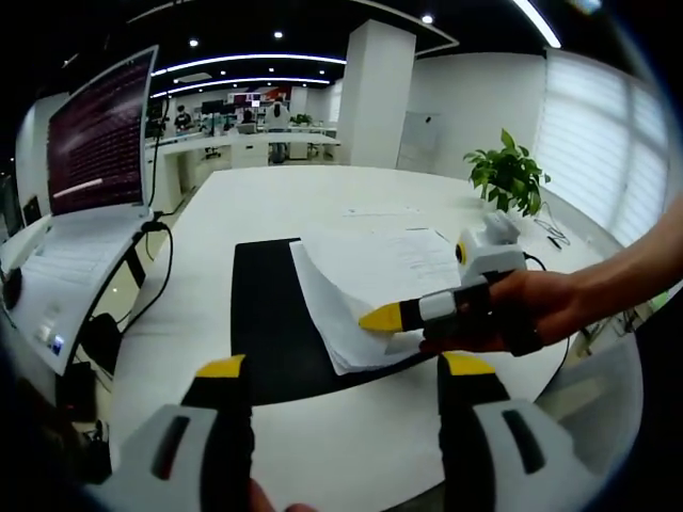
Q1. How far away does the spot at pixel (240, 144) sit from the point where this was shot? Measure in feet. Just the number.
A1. 6.3

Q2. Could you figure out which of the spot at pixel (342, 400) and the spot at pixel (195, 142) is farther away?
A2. spot at pixel (195, 142)

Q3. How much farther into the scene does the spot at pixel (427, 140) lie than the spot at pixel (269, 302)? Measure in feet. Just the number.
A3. 8.7

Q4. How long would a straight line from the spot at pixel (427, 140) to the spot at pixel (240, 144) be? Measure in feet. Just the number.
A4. 8.6

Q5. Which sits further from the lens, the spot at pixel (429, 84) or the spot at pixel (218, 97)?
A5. spot at pixel (218, 97)

